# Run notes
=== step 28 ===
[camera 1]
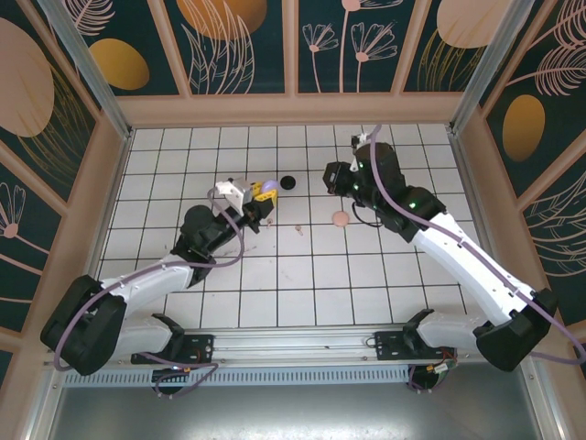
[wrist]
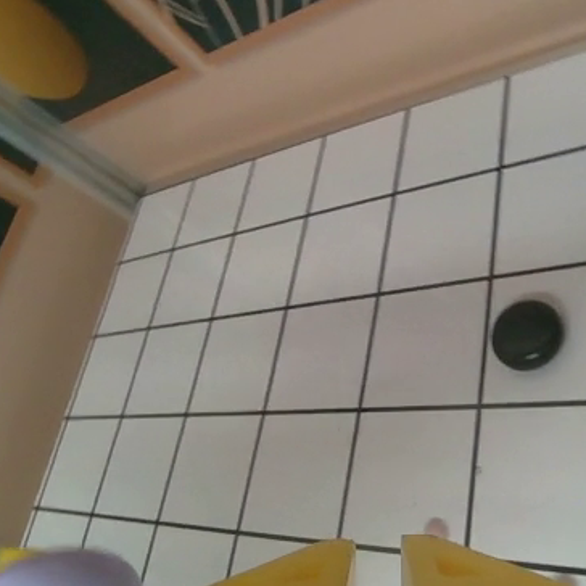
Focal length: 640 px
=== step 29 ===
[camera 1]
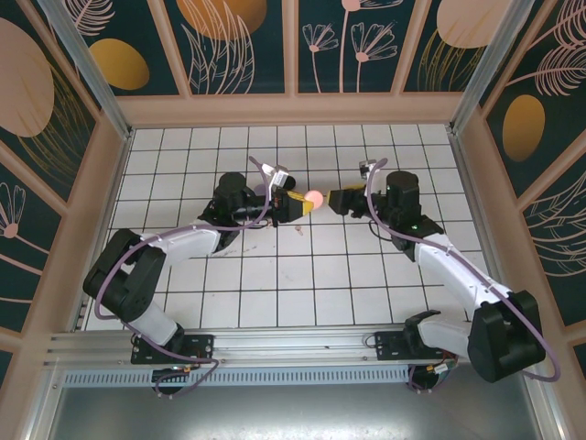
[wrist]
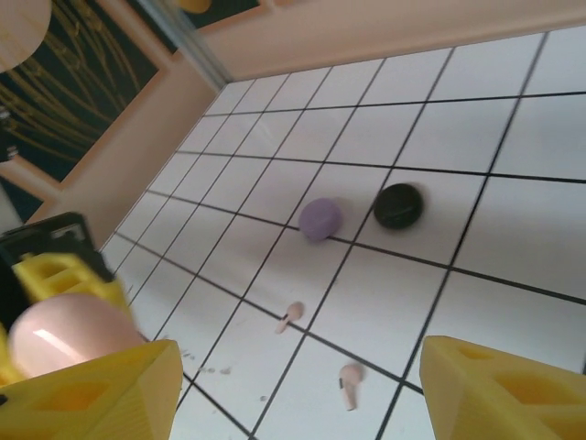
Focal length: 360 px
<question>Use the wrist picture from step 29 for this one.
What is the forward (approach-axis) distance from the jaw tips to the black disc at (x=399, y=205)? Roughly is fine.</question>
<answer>Roughly 10 inches</answer>
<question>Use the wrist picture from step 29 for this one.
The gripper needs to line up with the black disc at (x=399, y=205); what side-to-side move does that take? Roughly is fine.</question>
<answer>4 inches to the right</answer>
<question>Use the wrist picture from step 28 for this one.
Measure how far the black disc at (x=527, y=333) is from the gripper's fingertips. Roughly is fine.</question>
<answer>Roughly 13 inches</answer>
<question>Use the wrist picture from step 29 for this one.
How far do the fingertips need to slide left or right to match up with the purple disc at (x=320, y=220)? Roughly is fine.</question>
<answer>1 inch to the right</answer>
